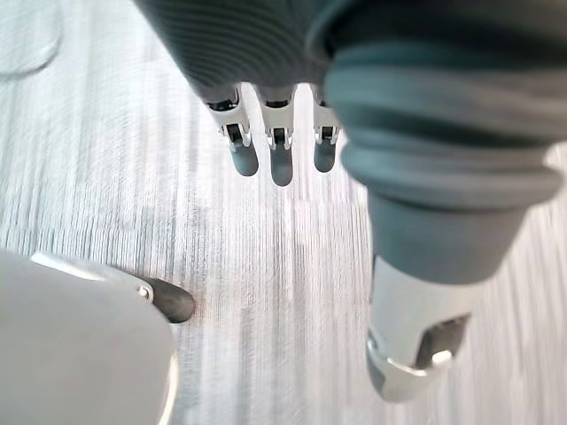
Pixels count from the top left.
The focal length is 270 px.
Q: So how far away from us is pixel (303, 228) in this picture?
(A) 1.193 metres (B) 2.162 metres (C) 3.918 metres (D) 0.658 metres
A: (D) 0.658 metres
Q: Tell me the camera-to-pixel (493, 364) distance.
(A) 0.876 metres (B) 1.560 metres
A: (A) 0.876 metres
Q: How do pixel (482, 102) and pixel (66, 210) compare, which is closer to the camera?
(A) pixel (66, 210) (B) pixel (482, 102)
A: (B) pixel (482, 102)
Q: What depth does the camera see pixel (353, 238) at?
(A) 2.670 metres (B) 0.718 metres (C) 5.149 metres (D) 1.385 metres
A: (B) 0.718 metres
